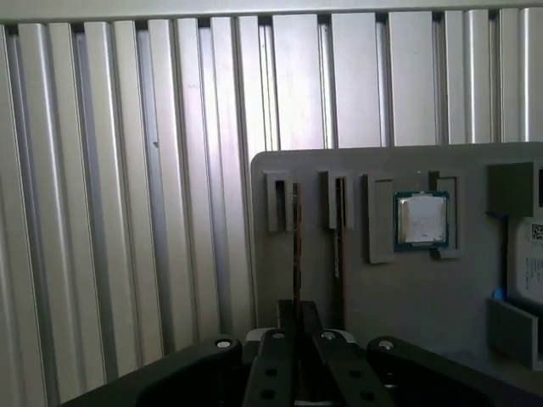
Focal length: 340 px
### Could you check if pixel (126, 207) is closer to the camera than 40 cm? Reply YES or NO.
YES

### Say the depth of pixel (5, 246). A rough figure will do.
roughly 22 cm

### Given 50 cm, is pixel (529, 74) nearer the camera than that? Reply YES or NO.
YES

### Estimate depth: pixel (11, 197). A rough figure will do.
roughly 21 cm

### For the log: distance between pixel (11, 197) and pixel (529, 74)? A rough figure will do.
roughly 36 cm

### How far is pixel (6, 139) from where the picture was taken? A rough figure will do.
roughly 21 cm

### Quick one: depth of pixel (355, 90)? A rough figure will do.
roughly 22 cm

